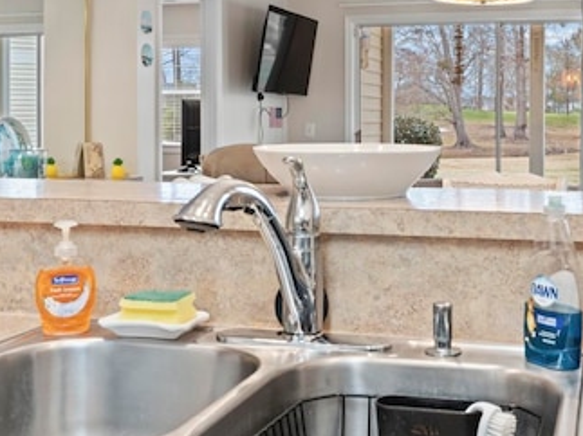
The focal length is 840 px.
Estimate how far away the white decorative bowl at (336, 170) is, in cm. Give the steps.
Opposite edges: (255, 156), (440, 156)
Actual span: about 26.9 cm
Span in pixels = 440 - 255 = 185 px
Depth = focal length * actual span / span in pixels = 840 * 26.9 / 185 = 122.1 cm
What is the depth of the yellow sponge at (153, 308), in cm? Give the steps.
Opposite edges: (118, 306), (197, 310)
Actual span: about 10.9 cm
Span in pixels = sqrt((197 - 118)^2 + (310 - 306)^2) = 79 px
Depth = focal length * actual span / span in pixels = 840 * 10.9 / 79 = 115.9 cm
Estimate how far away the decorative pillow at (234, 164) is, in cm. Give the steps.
Opposite edges: (201, 170), (276, 181)
Actual span: about 30.6 cm
Span in pixels = sqrt((276 - 201)^2 + (181 - 170)^2) = 76 px
Depth = focal length * actual span / span in pixels = 840 * 30.6 / 76 = 338.2 cm
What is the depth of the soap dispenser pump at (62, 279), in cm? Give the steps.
Opposite edges: (68, 219), (62, 336)
Actual span: about 16.4 cm
Span in pixels = sqrt((68 - 62)^2 + (336 - 219)^2) = 117 px
Depth = focal length * actual span / span in pixels = 840 * 16.4 / 117 = 117.7 cm
